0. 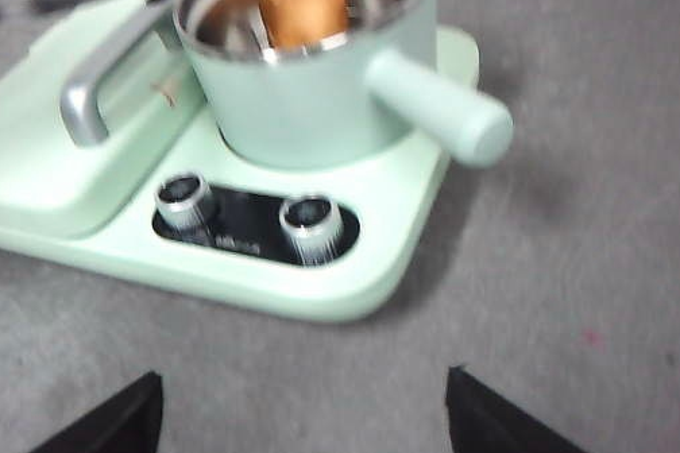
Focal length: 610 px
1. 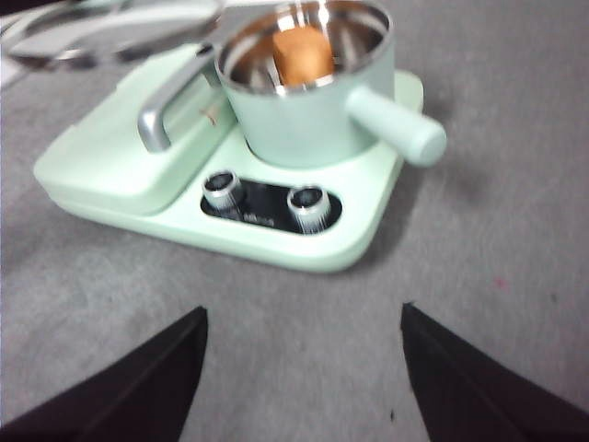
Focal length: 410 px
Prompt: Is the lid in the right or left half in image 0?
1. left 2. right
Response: 1

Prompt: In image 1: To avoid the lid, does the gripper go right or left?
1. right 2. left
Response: 1

